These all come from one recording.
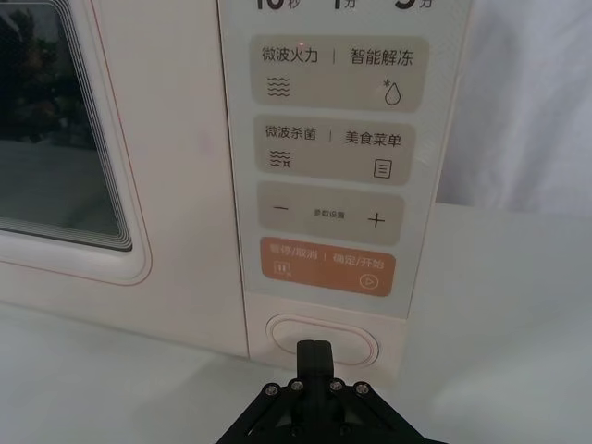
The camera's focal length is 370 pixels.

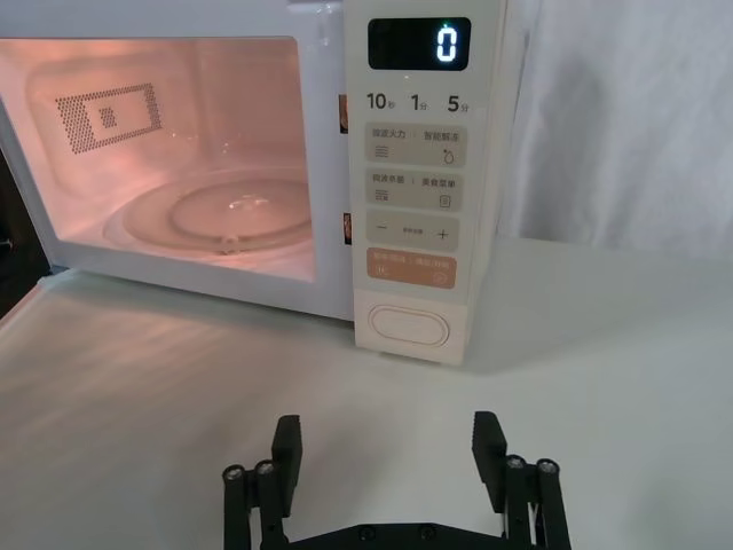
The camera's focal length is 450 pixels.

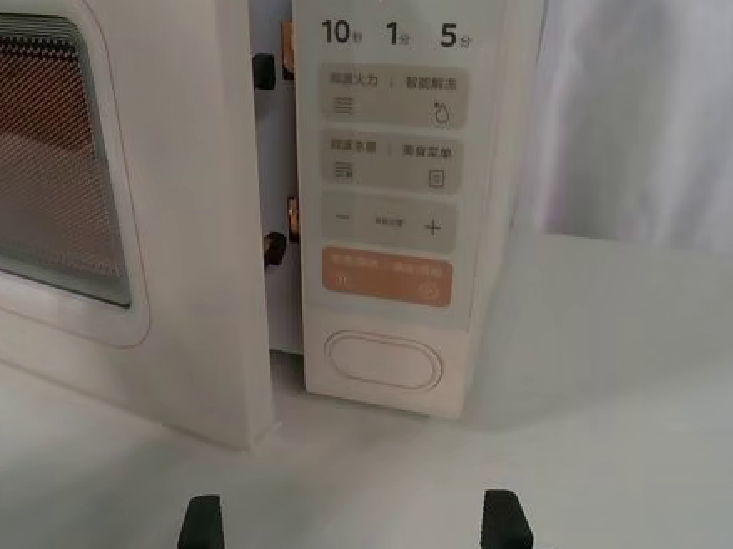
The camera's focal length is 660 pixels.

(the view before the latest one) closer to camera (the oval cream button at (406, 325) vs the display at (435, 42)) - The display.
